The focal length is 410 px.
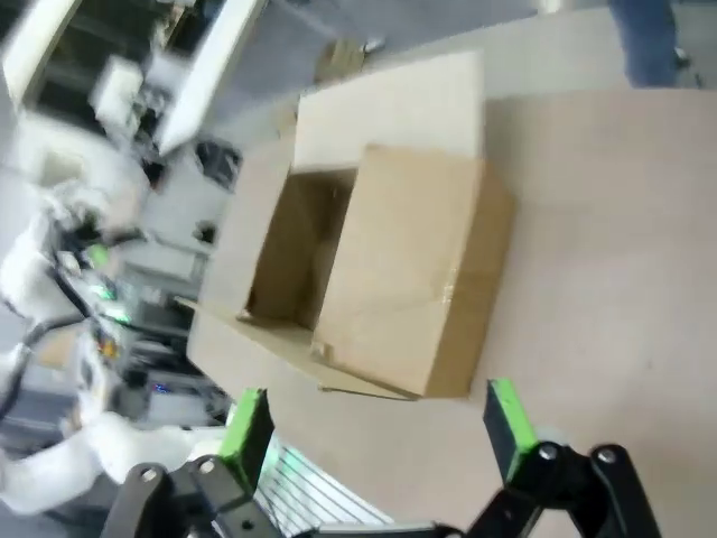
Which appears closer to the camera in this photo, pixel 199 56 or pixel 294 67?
pixel 199 56

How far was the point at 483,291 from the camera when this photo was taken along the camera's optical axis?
42.6cm

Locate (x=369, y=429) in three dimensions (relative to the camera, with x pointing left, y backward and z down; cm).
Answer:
(-1.3, -53.8, 20.8)

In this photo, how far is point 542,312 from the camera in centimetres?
41.1

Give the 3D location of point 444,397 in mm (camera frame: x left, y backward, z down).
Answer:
(-89, -410, 124)

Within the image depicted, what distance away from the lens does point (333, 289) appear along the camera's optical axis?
0.413 meters

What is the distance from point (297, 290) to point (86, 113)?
595.3 cm

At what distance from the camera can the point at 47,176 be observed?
4.311m

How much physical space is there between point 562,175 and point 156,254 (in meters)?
3.832

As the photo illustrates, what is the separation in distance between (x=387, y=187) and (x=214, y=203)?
9.872 ft

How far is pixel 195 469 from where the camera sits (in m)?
0.092

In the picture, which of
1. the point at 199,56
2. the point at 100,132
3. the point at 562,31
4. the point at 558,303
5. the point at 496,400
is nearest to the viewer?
the point at 496,400

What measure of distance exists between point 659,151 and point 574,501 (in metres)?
0.419

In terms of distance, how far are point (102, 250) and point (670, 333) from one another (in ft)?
2.428

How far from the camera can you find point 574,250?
397 mm

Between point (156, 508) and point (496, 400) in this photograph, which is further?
point (496, 400)

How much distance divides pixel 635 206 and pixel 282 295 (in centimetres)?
52.9

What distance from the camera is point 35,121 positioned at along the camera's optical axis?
13.167 feet

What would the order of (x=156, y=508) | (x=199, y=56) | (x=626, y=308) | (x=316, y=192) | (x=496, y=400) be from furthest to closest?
(x=199, y=56), (x=316, y=192), (x=626, y=308), (x=496, y=400), (x=156, y=508)

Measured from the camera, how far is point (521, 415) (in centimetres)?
11.3

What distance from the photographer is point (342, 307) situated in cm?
40.7

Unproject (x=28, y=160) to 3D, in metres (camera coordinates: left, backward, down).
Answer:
(4.538, -4.052, -1.634)

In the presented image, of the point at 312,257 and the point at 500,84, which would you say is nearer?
the point at 312,257
